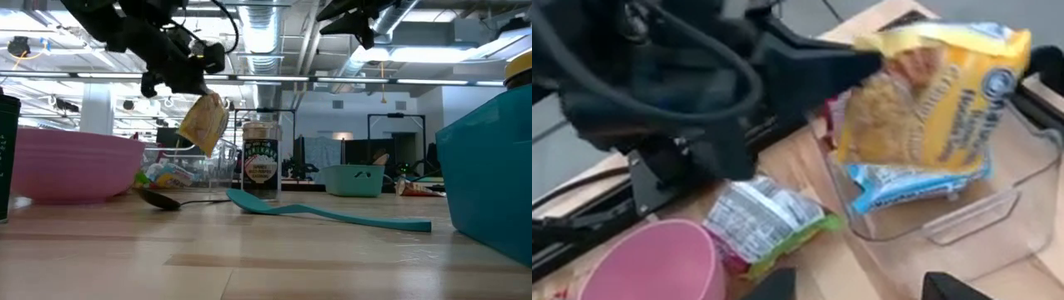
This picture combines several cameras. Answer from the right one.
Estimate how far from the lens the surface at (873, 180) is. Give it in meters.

0.520

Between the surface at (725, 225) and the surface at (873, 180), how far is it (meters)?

0.163

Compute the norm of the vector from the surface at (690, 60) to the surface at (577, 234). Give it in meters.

0.425

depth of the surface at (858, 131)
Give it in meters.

0.382

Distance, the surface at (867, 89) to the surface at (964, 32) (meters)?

0.070

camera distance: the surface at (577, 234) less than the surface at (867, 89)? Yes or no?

no

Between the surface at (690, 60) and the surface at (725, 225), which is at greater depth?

surface at (725, 225)

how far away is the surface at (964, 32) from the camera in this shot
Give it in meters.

0.338

